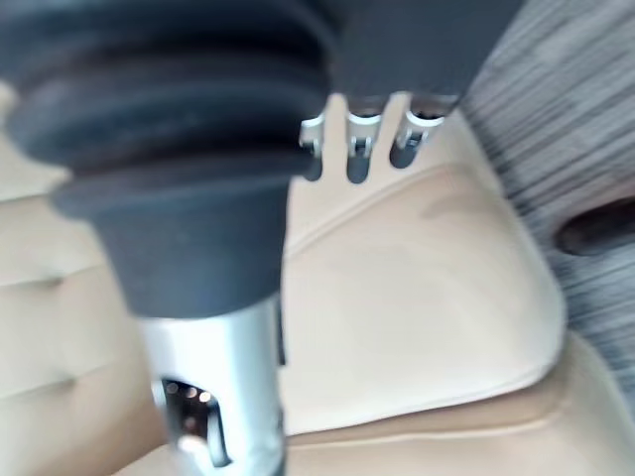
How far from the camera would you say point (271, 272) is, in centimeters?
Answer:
7 centimeters or so.
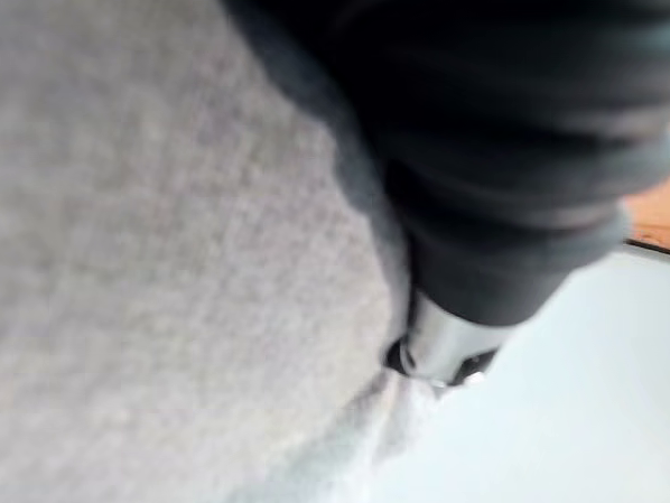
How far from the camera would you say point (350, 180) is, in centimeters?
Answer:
6 centimeters or so.
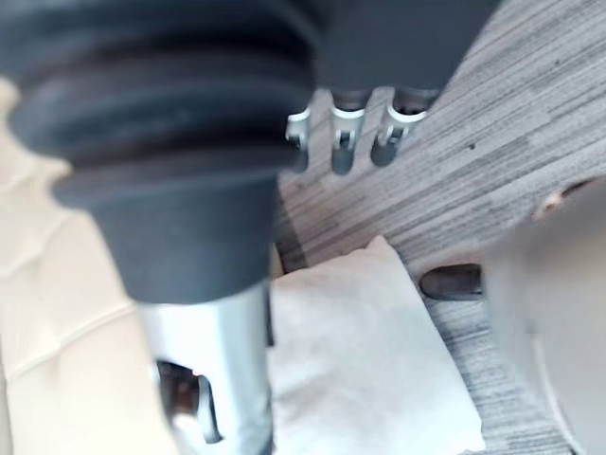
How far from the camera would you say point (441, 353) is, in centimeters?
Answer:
48 centimeters or so.
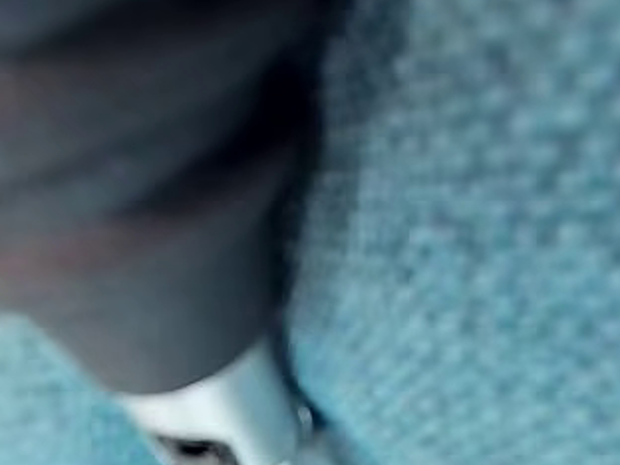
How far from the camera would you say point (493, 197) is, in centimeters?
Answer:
6 centimeters or so.
